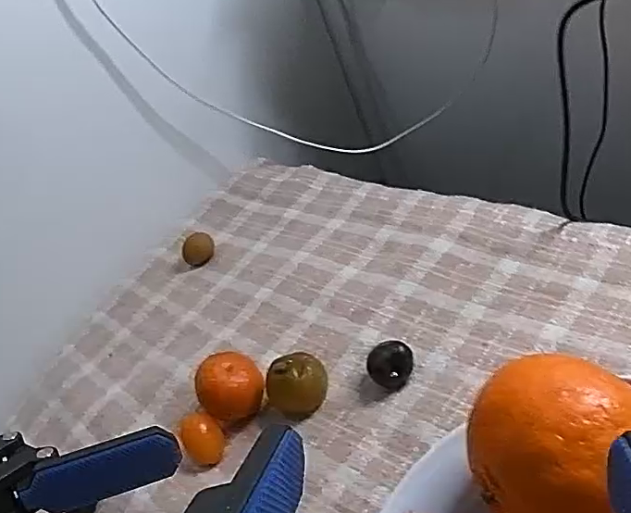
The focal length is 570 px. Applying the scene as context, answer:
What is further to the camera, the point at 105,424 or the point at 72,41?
the point at 72,41

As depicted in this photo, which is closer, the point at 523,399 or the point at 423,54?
the point at 523,399

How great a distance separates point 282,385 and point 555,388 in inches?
6.35

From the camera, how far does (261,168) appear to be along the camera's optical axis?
535 millimetres

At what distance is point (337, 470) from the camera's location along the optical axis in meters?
0.264

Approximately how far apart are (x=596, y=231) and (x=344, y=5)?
36.4 cm

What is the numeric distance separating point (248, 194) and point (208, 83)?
0.114 metres

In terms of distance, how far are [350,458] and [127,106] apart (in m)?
0.351

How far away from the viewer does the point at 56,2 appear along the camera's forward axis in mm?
396

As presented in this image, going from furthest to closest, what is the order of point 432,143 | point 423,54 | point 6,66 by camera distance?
1. point 432,143
2. point 423,54
3. point 6,66

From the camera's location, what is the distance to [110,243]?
1.578 ft

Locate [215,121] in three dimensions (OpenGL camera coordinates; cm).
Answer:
(-9.9, 12.6, -52.8)

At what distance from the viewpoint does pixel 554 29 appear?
0.391 m

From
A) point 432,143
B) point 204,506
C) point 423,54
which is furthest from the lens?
point 432,143

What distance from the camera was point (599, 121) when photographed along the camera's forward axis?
1.360 ft

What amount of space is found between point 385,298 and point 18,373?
1.068 ft

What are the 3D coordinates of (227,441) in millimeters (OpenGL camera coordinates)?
(-53, -102, -310)

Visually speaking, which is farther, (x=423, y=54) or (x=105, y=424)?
(x=423, y=54)

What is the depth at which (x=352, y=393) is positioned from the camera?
0.298 meters

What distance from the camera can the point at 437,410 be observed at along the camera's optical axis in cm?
26.6

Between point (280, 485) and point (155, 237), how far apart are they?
0.432m

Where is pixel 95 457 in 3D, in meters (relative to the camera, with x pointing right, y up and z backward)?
(-0.077, -0.064, -0.174)

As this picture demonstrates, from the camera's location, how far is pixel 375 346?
0.292m
